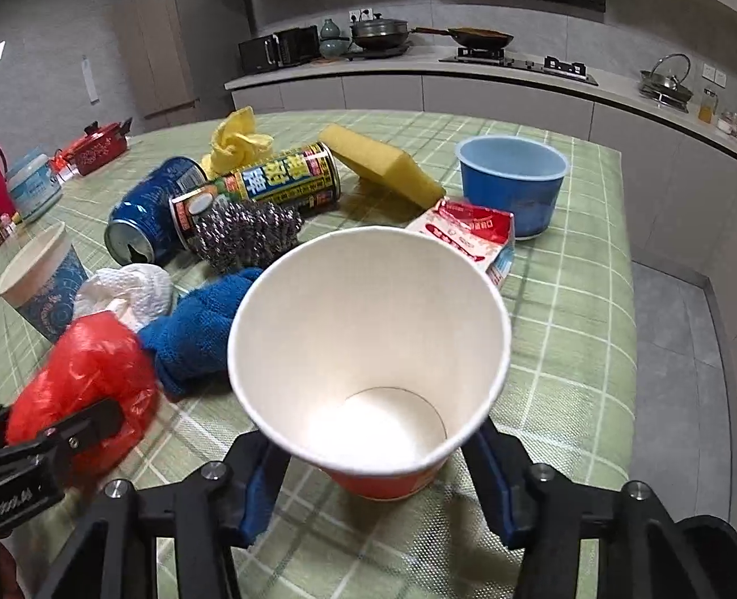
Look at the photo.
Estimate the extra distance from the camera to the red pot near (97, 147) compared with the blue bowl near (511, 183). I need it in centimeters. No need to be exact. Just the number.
43
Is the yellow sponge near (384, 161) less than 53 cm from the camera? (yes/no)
yes
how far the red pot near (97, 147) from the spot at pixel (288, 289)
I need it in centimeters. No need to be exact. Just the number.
94
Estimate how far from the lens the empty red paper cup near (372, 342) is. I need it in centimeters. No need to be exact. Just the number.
13
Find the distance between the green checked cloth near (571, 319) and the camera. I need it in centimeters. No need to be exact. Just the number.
17
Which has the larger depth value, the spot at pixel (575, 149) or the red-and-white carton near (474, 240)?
spot at pixel (575, 149)
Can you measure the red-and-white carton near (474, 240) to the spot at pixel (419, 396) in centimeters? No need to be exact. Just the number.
9
